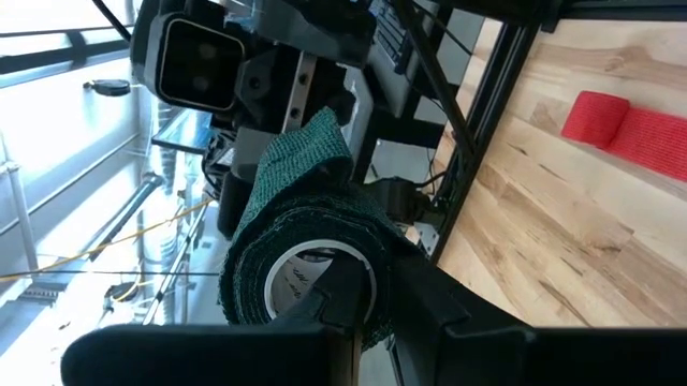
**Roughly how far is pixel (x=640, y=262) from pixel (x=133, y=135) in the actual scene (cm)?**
Approximately 493.4 centimeters.

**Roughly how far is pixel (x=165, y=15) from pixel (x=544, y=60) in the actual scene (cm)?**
Approximately 51.5 centimeters.

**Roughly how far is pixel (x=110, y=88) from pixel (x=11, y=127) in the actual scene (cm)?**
Approximately 101.0 centimeters.

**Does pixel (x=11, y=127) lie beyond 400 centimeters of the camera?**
No

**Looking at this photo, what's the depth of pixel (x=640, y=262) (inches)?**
That's 13.1 inches.

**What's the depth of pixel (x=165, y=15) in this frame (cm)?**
18.9 centimeters or so.

